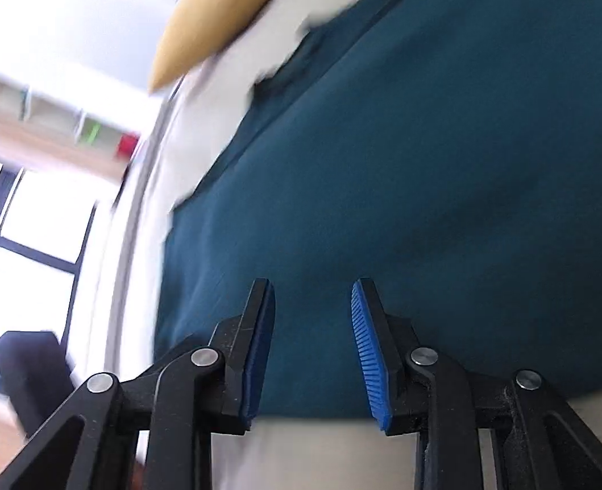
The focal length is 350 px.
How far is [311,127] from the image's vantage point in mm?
230

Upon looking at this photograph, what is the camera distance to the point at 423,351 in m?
0.083

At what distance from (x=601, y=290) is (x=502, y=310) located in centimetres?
3.5

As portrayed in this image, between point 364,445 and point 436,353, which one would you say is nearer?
point 436,353

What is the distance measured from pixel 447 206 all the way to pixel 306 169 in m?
0.112

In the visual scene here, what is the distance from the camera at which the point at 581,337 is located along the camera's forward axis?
0.255ft

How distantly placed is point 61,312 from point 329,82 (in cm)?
262.7

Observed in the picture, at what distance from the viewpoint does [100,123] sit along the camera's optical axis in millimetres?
2203

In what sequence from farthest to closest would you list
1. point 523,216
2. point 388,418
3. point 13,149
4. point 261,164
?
point 13,149, point 261,164, point 523,216, point 388,418

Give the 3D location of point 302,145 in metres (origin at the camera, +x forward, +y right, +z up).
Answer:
(0.234, 0.001, 0.068)

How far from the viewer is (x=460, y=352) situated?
0.363 feet

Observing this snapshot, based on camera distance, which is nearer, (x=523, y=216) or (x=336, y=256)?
(x=523, y=216)

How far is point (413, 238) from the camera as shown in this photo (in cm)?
14.1

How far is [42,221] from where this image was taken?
216.7 cm

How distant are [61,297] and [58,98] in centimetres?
140.6

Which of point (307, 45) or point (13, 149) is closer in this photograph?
point (307, 45)

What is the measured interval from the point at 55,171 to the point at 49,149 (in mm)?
173

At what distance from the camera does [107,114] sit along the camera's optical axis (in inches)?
78.57

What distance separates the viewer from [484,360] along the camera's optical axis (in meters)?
0.103

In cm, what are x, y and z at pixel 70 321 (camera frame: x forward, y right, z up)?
(210.1, -165.5, -60.1)

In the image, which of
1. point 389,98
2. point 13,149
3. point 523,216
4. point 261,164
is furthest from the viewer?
point 13,149

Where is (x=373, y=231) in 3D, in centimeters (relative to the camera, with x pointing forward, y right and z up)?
(16.1, 3.4, 0.6)

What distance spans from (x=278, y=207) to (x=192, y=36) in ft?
1.699
